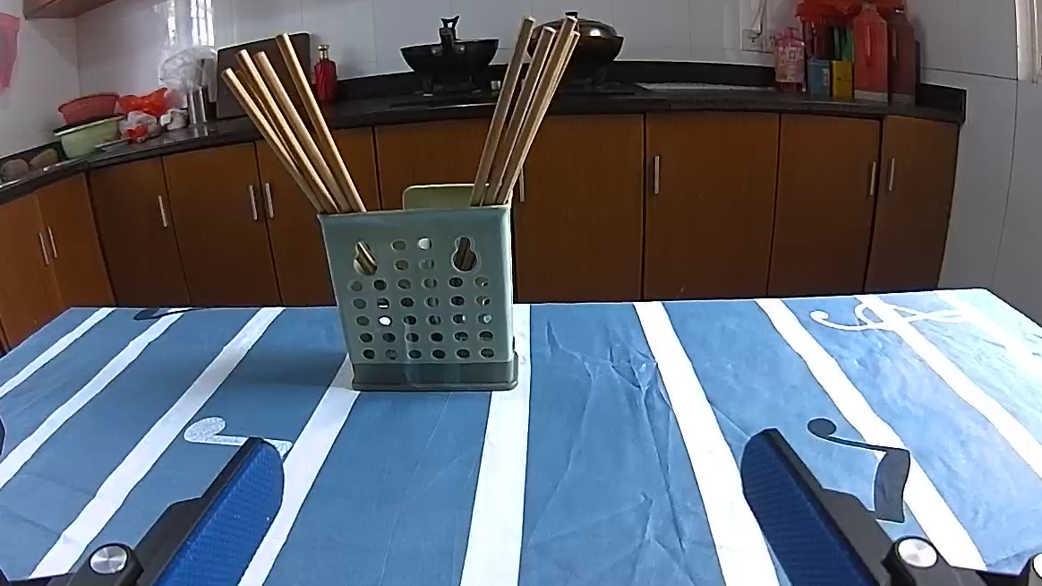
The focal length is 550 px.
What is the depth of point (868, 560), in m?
0.063
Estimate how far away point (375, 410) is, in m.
0.398
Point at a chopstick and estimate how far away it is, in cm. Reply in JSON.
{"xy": [512, 68], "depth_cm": 29.7}
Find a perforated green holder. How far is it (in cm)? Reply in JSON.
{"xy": [422, 323], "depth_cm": 40.2}
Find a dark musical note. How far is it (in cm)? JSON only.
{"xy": [895, 464], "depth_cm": 29.1}
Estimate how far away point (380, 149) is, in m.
1.522
